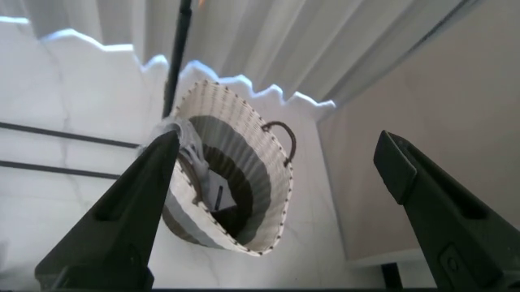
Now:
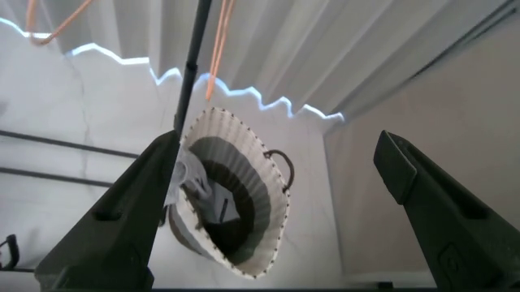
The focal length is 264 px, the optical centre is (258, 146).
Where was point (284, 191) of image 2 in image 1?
[286, 165]
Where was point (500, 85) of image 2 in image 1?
[495, 50]
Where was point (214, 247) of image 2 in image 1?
[215, 222]
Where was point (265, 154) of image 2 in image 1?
[263, 128]
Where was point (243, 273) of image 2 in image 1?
[248, 250]
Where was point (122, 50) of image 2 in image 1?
[103, 36]
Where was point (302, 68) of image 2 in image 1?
[293, 50]
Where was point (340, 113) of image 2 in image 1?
[331, 101]
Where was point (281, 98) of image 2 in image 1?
[272, 86]
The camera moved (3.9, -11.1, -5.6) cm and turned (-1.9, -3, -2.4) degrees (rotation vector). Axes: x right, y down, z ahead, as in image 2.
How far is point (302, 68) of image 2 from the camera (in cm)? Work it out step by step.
Same point in image 1: (293, 50)
Lens distortion: small
Corrected for the turn = (293, 50) rotated by (1.9, 3, 2.4) degrees = (312, 41)
Parallax in y = 41 - 68 = -27 px
Pixels from centre = 41 - 146 = -105 px
Depth = (focal length * move down - pixels from centre * move ahead) / parallax = (264 * (-11.1) - (-105) * (-5.6)) / (-27) = (-2930.4 - 588) / (-27) = -3518.4 / (-27) = 130.3 cm
